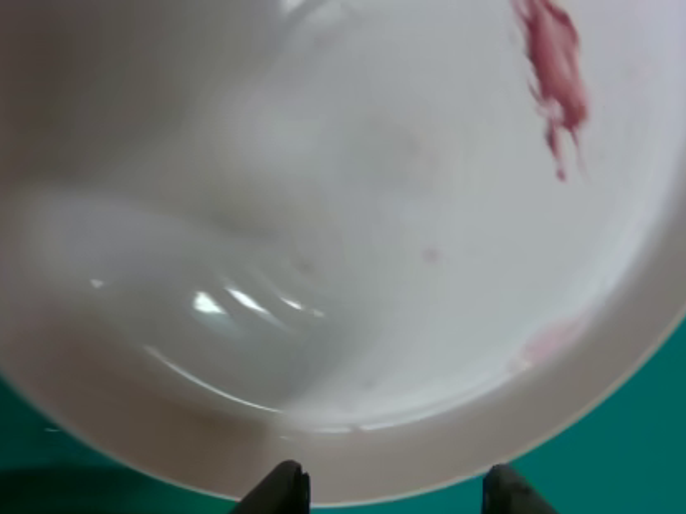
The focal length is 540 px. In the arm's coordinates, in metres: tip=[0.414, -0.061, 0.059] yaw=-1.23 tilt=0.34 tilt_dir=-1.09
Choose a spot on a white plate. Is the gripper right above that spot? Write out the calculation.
White plate: at (362, 248)
Spot straight below the gripper: (322, 342)
Gap right in the picture ≈ 0.012 m
Gap up in the picture ≈ 0.025 m
Picture right, in the arm's axes = (cos(yaw), sin(yaw)) = (cos(-1.23), sin(-1.23)) = (0.334, -0.942)
Picture up, in the arm's axes = (-sin(yaw), cos(yaw)) = (0.942, 0.334)
Move = gap right × picture right + gap up × picture up = 0.012 × (0.334, -0.942) + 0.025 × (0.942, 0.334) = (0.028, -0.003) m
Goal = tip + move = (0.414, -0.061) + (0.028, -0.003) = (0.442, -0.064) m
Length of the move = √(0.028² + (-0.003)²) = 0.028 m
Lined up (within 0.02 m)? 0.028 ≥ 0.02, so no
